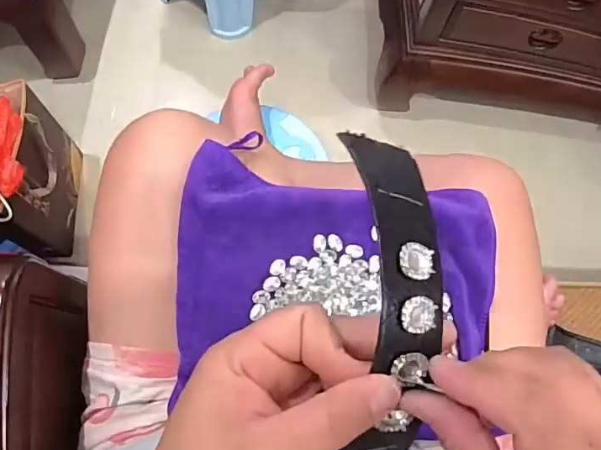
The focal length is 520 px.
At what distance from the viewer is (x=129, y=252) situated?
407 millimetres

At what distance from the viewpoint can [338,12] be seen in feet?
4.178

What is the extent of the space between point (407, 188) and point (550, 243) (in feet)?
3.557

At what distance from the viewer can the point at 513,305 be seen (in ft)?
1.352

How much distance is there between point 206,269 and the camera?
39.5 centimetres

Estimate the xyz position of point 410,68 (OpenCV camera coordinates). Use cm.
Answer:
(21.2, -31.0, 96.7)

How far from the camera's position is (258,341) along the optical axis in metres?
0.196

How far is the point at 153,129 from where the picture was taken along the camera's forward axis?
444 mm

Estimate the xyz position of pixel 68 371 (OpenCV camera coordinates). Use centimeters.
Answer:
(-20.7, 12.6, 41.2)

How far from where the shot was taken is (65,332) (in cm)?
41.3

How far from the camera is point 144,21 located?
45.83 inches

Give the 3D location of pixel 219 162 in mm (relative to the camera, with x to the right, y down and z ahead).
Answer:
(-66, -52, 416)

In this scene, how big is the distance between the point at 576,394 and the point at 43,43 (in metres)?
1.096

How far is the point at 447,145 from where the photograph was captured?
3.576 feet
